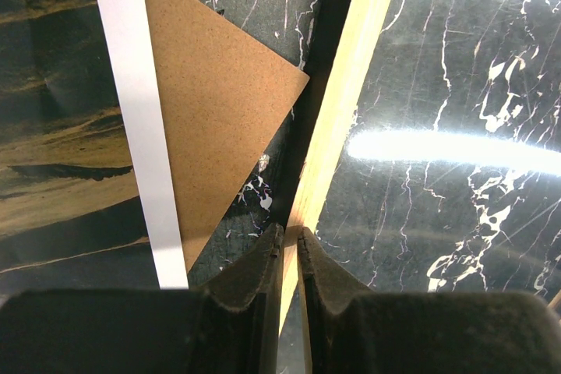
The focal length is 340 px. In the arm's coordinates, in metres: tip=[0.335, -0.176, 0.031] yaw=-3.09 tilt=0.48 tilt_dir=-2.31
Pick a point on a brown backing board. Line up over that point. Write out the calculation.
Brown backing board: at (231, 86)
Where the gripper would land: (279, 211)
Offset right in the image ~ -0.018 m
Offset up in the image ~ 0.061 m
Image right, in the arm's axes = (cos(yaw), sin(yaw)) = (cos(-3.09), sin(-3.09)) = (-0.999, -0.052)
Image up, in the arm's axes = (-sin(yaw), cos(yaw)) = (0.052, -0.999)
Move = offset right * image right + offset up * image up = -0.018 * (-0.999, -0.052) + 0.061 * (0.052, -0.999) = (0.021, -0.060) m
Goal = tip + move = (0.335, -0.176) + (0.021, -0.060) = (0.356, -0.236) m
Length of the move = sqrt(0.021**2 + (-0.060)**2) = 0.064 m
Already lined up (within 0.02 m)? 0.064 >= 0.02, so no
